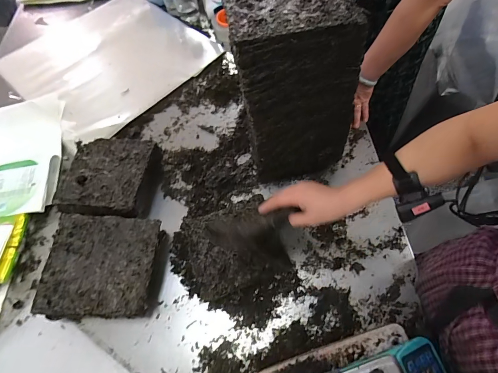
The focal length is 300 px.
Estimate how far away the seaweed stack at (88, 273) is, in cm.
61.6
